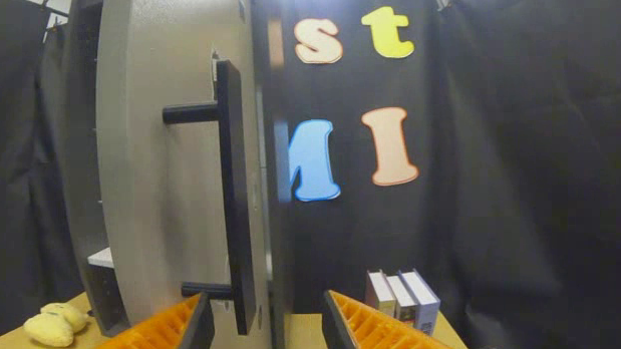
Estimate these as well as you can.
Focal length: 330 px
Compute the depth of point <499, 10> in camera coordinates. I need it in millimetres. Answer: 840
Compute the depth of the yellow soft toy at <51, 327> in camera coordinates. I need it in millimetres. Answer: 516
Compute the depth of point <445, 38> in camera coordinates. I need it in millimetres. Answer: 1122
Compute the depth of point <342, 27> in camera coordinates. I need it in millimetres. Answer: 1164
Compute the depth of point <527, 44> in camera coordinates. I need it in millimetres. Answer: 759
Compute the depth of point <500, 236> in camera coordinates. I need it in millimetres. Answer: 886
